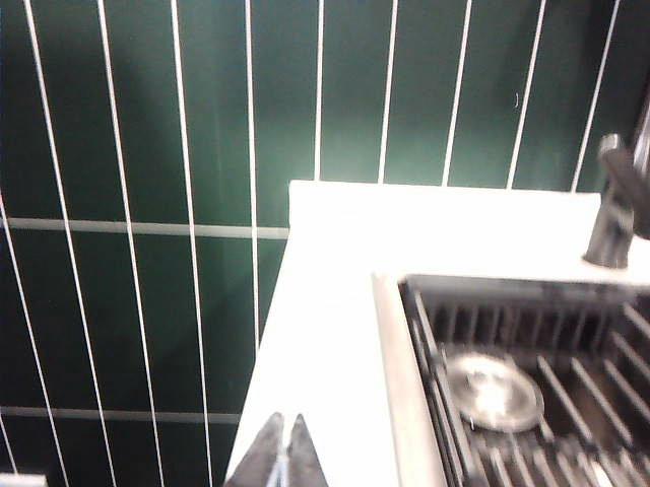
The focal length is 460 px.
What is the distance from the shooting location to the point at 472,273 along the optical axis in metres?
0.454

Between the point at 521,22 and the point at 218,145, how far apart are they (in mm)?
357

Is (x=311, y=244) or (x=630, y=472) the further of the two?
(x=311, y=244)

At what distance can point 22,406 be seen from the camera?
0.689 metres

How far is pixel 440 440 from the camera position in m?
0.284

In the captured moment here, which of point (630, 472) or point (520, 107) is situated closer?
point (630, 472)

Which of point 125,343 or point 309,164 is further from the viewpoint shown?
point 125,343

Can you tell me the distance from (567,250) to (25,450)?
33.13 inches

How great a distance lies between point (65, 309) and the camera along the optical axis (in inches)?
24.60

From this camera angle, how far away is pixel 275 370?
31.2 cm

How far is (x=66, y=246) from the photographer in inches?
23.22

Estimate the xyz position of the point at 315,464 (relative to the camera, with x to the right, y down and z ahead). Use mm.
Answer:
(-3, 37, 79)

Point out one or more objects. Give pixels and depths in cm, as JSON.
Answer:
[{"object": "green tiled wall", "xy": [153, 202], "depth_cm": 56.8}]

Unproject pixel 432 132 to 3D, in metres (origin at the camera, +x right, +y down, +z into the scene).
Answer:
(0.114, -0.130, 0.534)

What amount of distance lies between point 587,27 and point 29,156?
2.112ft

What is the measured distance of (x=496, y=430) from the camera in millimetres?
356

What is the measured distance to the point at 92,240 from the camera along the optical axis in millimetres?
586

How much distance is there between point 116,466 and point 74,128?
0.526 m
